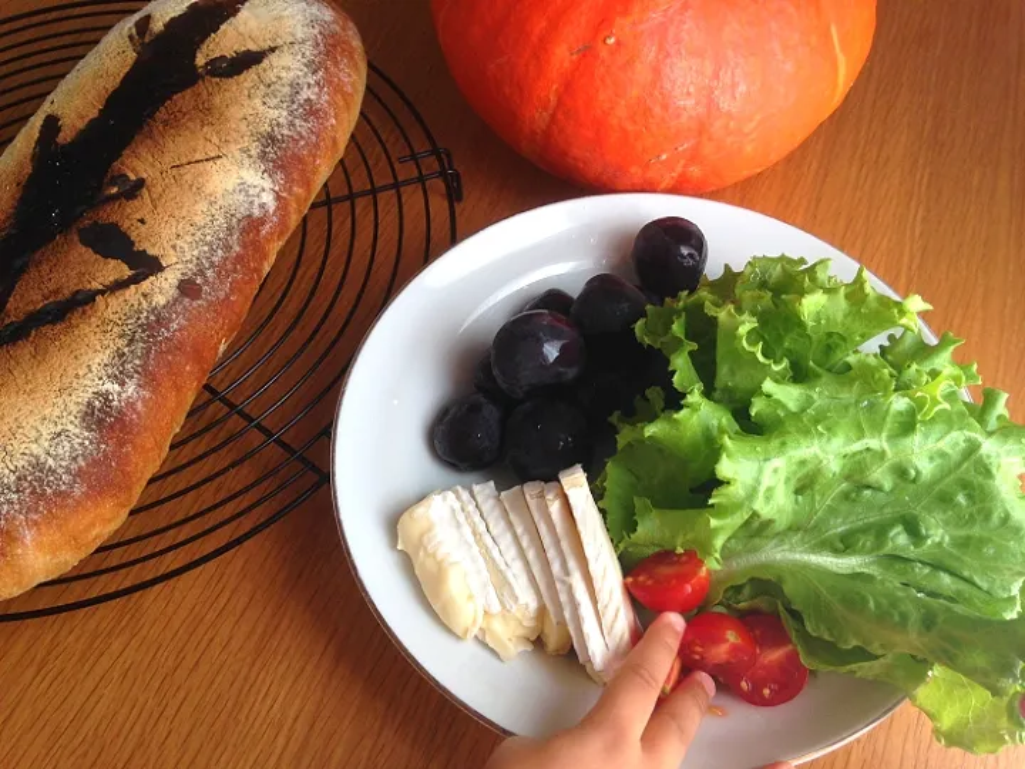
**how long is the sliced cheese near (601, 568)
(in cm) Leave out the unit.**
6.5

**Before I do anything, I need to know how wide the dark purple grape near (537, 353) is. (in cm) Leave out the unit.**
2.8

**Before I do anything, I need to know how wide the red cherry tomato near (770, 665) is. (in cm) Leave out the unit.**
2.6

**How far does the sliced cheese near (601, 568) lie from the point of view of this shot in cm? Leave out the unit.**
44.9

